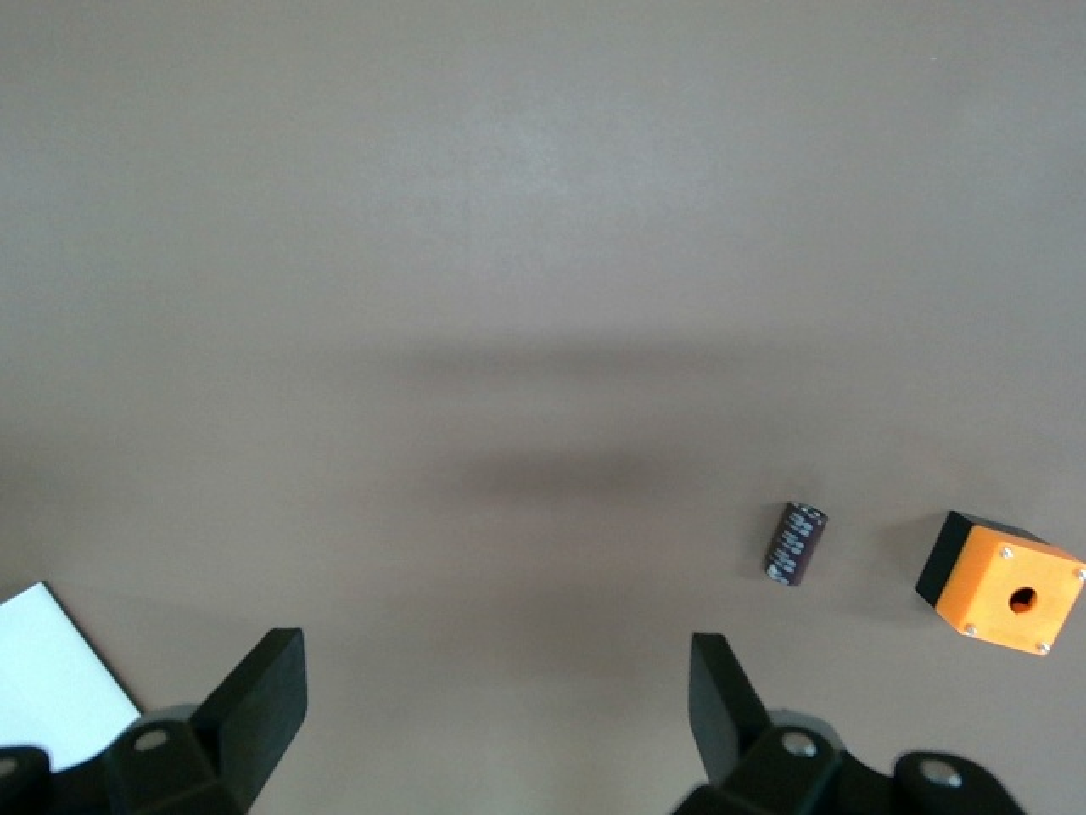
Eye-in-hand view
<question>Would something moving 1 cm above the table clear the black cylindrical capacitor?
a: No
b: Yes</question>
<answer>a</answer>
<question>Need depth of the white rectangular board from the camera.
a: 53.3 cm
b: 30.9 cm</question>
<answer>a</answer>
